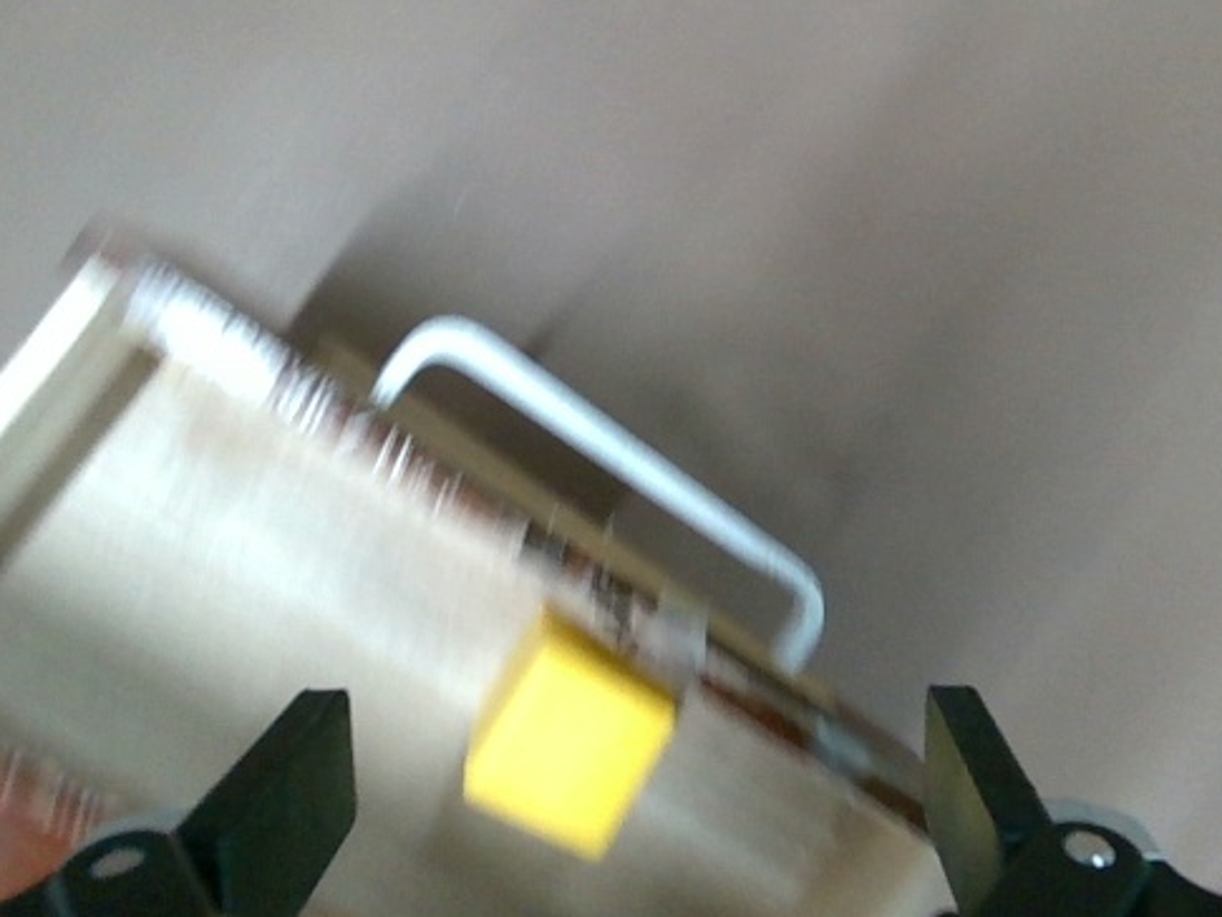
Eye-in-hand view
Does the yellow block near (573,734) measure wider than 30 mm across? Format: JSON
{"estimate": true}

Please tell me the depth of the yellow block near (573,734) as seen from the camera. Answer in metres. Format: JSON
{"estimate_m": 0.29}

